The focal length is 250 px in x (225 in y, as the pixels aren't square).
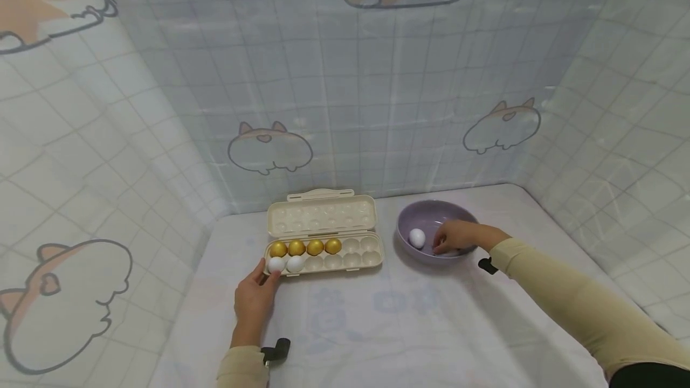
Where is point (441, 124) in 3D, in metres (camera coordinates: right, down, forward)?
(0.219, -0.194, 0.629)

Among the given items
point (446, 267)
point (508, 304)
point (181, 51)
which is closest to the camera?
point (181, 51)

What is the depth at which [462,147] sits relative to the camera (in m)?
0.699

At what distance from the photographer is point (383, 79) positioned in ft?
1.724

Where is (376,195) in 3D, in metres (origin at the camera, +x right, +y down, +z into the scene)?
(0.072, 0.004, 0.811)

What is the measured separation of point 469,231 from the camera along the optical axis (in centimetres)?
51.1

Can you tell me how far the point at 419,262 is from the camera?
0.641 m

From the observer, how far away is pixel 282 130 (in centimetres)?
59.3

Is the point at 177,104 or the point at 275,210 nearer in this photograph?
the point at 177,104

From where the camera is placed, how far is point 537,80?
22.15 inches

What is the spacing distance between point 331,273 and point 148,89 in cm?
59.5

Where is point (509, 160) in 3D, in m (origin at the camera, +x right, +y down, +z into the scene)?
(0.468, -0.112, 0.757)

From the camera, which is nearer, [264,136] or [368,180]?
[264,136]

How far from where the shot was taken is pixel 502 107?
608 millimetres

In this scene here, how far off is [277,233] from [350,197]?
0.228 metres

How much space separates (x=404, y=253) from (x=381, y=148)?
0.313 m

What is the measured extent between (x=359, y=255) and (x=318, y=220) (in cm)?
16.1

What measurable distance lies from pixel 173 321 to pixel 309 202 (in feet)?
1.406

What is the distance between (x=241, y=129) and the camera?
1.920ft

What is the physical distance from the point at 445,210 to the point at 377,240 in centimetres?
20.3

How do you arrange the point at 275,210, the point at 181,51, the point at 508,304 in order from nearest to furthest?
the point at 181,51, the point at 508,304, the point at 275,210

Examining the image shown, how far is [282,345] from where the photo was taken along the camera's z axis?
49.8cm
